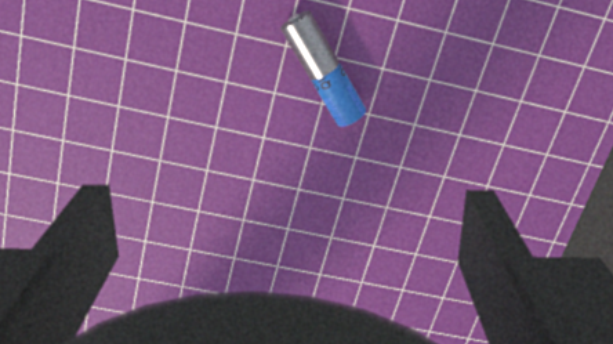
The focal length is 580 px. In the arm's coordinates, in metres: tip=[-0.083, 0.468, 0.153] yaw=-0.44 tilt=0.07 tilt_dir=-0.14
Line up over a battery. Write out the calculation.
Battery: pixel (323, 68)
Going straight down, the gripper lands at: (282, 74)
Offset right in the image ≈ 0.017 m
Offset up in the image ≈ 0.007 m
Image right, in the arm's axes = (cos(yaw), sin(yaw)) = (cos(-0.44), sin(-0.44)) = (0.905, -0.426)
Image up, in the arm's axes = (-sin(yaw), cos(yaw)) = (0.426, 0.905)
Move = offset right × image right + offset up × image up = 0.017 × (0.905, -0.426) + 0.007 × (0.426, 0.905) = (0.018, -0.001) m
New position = tip + move = (-0.083, 0.468) + (0.018, -0.001) = (-0.065, 0.467) m
Distance to move = √(0.018² + (-0.001)²) = 0.018 m
Already lined up (within 0.02 m)? 0.018 < 0.02, so yes
